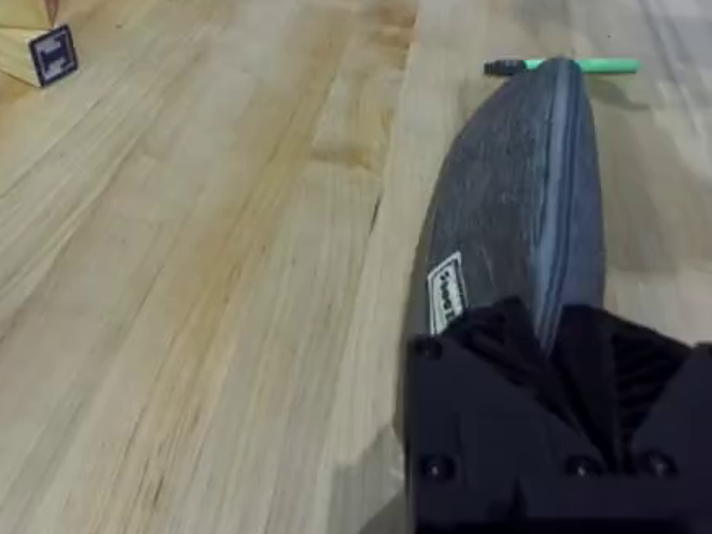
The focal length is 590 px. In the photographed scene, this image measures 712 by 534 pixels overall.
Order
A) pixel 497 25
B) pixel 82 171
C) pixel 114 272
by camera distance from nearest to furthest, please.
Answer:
1. pixel 114 272
2. pixel 82 171
3. pixel 497 25

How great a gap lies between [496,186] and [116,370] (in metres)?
0.169

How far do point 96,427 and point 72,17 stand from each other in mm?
301

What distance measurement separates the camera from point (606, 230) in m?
0.346

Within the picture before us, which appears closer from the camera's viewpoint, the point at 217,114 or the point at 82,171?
the point at 82,171

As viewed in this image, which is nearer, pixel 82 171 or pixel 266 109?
pixel 82 171

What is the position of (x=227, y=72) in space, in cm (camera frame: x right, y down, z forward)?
(-8.3, -12.6, 39.2)

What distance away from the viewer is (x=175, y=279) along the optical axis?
0.280m

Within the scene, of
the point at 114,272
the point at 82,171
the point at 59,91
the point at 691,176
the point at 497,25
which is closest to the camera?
the point at 114,272

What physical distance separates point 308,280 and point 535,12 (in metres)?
0.379

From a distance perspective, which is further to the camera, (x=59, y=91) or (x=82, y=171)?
(x=59, y=91)

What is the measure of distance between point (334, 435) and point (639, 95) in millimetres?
378

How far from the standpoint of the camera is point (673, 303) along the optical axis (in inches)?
12.36

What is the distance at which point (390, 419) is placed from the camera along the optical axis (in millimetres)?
247

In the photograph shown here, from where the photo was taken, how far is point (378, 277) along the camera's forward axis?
0.296 metres

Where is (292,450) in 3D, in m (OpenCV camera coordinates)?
(-0.024, 0.071, 0.233)

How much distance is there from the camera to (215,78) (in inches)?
15.17

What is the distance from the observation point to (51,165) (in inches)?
12.42

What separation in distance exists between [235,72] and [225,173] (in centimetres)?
10.0

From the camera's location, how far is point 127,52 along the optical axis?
390 mm

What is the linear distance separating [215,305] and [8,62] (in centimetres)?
20.3

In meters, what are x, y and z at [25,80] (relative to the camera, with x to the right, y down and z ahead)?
(-0.189, -0.107, 0.353)

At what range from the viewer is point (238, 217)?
31.1 centimetres
